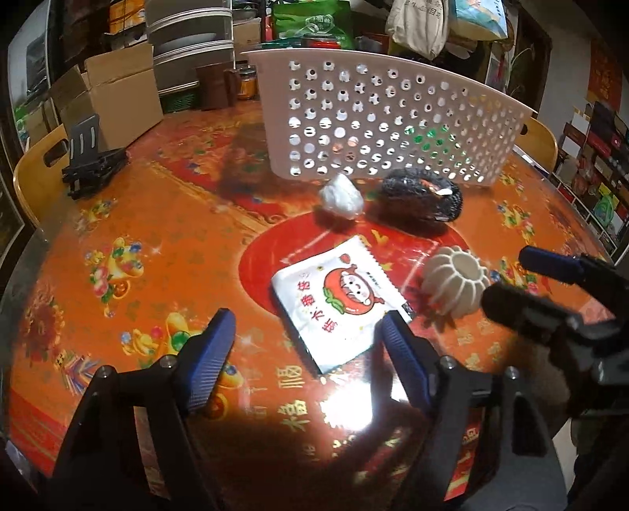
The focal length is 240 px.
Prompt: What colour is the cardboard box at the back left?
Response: The cardboard box is brown.

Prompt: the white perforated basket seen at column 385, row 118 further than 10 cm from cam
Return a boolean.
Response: true

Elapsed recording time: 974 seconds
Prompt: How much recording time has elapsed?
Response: The elapsed recording time is 974 seconds.

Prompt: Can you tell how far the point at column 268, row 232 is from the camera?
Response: 18.0 cm

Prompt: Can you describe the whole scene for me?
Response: A table with a shiny, festive floral cover fills most of the view, holding a perforated basket, a cartoon-printed packet, a ribbed round object and two small wrapped or crumpled bundles. Black gripper arms reach in from the bottom and right edges. Behind the table are a cardboard box, stacked containers, bags and cluttered shelves.

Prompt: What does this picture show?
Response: It shows black gripper arms reaching over a table with a bright printed cover, on which sit a plastic basket, a small packet with a cartoon on it and a few other small items.

